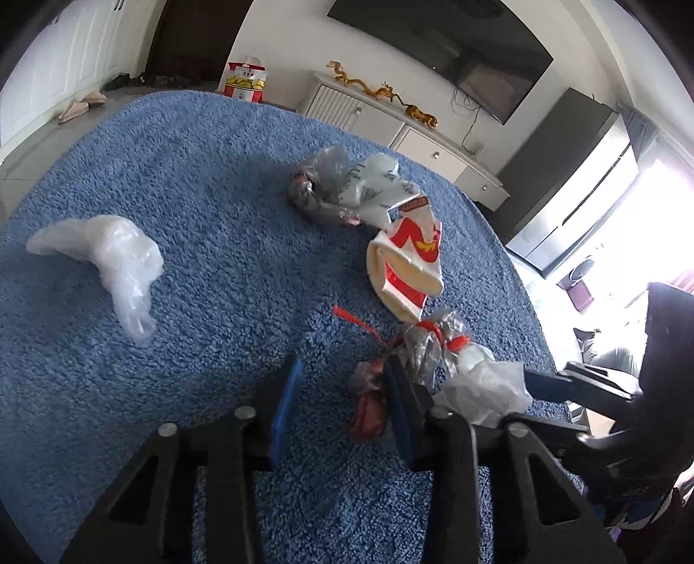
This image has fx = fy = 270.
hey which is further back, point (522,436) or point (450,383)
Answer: point (450,383)
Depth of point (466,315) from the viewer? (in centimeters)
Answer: roughly 22.8 cm
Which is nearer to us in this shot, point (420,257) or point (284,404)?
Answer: point (284,404)
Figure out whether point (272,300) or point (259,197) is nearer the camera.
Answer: point (272,300)
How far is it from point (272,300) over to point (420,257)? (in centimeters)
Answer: roughly 12.2 cm
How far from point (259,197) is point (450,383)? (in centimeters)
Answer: roughly 18.3 cm
